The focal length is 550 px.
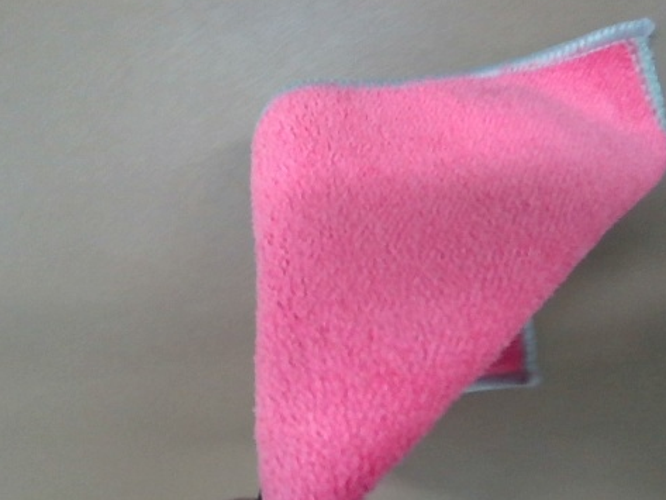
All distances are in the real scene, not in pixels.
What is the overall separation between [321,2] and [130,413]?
0.202m

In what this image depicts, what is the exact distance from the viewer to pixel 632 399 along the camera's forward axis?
215 mm

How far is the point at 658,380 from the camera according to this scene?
0.212 metres

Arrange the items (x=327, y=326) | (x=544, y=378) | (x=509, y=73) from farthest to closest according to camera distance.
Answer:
1. (x=544, y=378)
2. (x=509, y=73)
3. (x=327, y=326)

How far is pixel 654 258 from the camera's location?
8.01 inches

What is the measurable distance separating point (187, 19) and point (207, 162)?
55 millimetres

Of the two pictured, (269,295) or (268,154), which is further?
(268,154)

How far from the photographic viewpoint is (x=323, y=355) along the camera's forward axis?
132 millimetres

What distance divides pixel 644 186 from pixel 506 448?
0.120 m

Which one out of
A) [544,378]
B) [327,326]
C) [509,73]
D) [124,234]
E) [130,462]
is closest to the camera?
[327,326]

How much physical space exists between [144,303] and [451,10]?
175 millimetres

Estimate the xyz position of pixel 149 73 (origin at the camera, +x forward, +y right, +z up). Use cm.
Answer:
(22.4, -7.4, 7.1)

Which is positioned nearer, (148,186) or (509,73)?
(509,73)

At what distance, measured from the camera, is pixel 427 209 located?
16.3cm

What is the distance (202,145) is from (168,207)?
31 millimetres

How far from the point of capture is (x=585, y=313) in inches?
8.34

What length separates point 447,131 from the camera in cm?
18.1

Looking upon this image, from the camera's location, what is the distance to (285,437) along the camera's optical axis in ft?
0.399

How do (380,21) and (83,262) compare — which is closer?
(380,21)

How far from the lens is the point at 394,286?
147 millimetres

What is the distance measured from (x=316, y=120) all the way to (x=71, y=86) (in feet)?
0.385

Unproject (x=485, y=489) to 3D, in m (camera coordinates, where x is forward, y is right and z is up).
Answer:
(0.234, 0.067, -0.106)

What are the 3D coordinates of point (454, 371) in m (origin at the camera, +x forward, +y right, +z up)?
(0.137, 0.031, -0.031)
